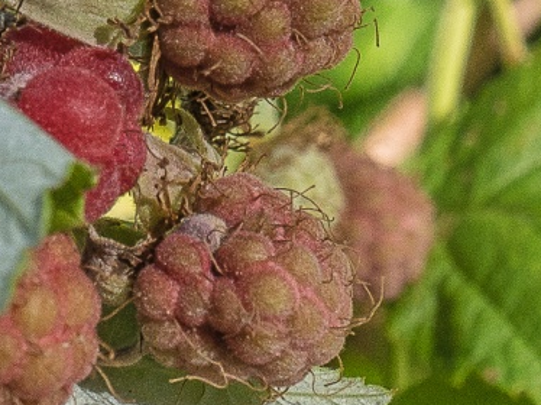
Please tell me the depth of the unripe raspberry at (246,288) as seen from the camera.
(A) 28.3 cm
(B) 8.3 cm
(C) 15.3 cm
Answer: (C)
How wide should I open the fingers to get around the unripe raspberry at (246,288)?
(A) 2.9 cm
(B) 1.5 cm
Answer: (B)
